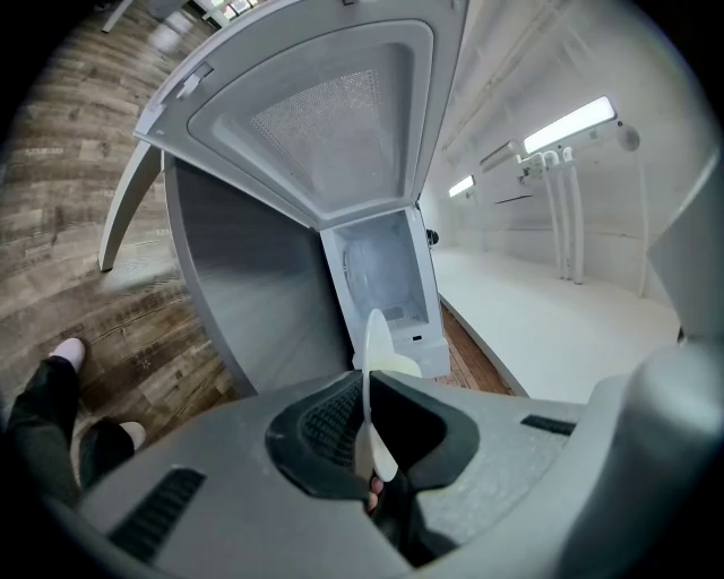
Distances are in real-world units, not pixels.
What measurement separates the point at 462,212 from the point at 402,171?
4579 mm

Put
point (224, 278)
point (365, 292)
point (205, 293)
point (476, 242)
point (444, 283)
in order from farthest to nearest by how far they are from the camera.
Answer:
point (476, 242) → point (444, 283) → point (365, 292) → point (224, 278) → point (205, 293)

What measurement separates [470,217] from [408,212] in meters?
4.162

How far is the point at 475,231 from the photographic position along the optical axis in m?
3.385

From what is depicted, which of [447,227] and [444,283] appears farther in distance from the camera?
[447,227]

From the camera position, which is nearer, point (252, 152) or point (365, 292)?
point (252, 152)

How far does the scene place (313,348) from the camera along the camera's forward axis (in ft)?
0.951

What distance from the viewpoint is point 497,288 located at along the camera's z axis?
5.081 feet

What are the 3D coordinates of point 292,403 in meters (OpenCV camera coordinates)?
(-0.031, 0.051, 0.064)

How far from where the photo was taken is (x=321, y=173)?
20.3 cm

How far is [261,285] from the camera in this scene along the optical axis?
19.9 cm

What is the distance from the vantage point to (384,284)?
2.177 ft

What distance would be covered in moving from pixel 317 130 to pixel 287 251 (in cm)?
18.9

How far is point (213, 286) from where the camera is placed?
0.130 metres

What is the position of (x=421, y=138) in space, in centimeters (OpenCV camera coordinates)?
(6.8, -17.6, 15.8)

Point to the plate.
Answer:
[376,361]

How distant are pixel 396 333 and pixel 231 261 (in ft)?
1.231

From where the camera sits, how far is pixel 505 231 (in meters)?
2.410
